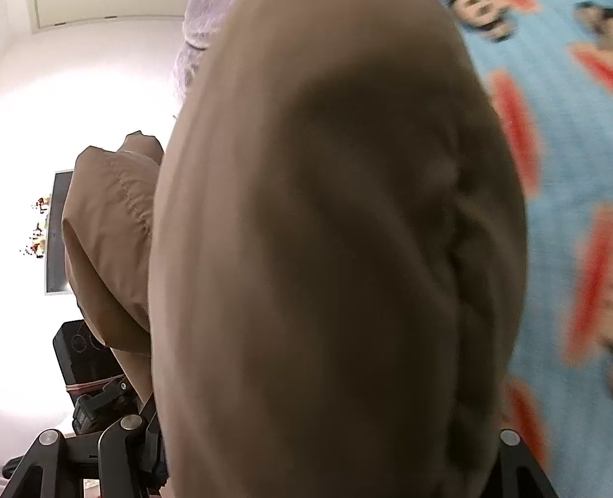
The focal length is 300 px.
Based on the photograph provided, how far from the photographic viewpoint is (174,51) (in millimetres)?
1842

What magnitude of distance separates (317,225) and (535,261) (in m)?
0.13

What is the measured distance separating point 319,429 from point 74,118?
2.20m

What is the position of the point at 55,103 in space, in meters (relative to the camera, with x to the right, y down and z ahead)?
(-1.651, -1.091, 1.330)

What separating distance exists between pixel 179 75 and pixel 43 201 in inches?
46.07

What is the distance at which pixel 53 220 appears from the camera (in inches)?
48.32

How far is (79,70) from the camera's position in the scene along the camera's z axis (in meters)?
1.44

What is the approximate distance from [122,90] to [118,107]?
16.7cm

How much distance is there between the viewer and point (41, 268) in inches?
47.50

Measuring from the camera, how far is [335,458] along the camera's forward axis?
0.147ft

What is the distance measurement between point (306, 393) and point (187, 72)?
3.455 ft

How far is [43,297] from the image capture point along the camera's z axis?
1.19 meters

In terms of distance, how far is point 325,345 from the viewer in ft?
0.16

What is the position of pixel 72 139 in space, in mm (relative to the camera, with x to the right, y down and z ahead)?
(-1422, -752, 1363)

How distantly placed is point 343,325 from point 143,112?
212.9 centimetres

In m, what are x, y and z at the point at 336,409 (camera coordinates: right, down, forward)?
(0.006, 0.028, 0.047)

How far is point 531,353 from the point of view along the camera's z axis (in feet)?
0.37

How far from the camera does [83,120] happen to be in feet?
4.65
